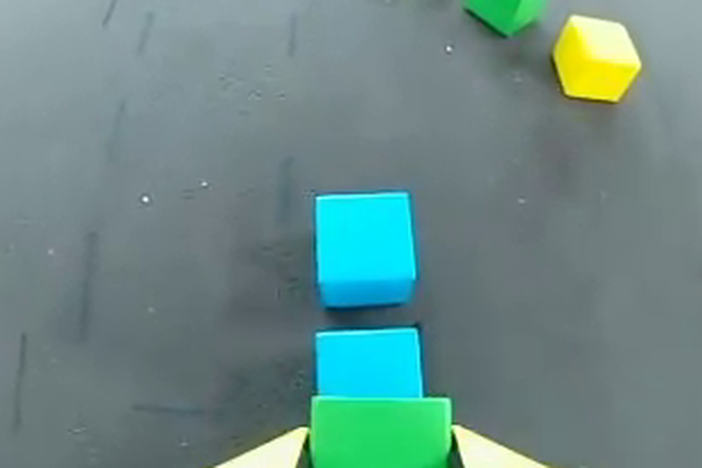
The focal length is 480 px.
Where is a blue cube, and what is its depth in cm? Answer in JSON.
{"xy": [364, 231], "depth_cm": 15.1}
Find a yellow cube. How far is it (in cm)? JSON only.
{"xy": [594, 53], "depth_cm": 18.7}
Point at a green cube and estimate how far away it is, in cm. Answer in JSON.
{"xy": [380, 448], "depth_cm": 9.6}
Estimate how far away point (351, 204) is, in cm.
15.4
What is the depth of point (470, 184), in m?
0.193
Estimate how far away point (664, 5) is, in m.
0.254
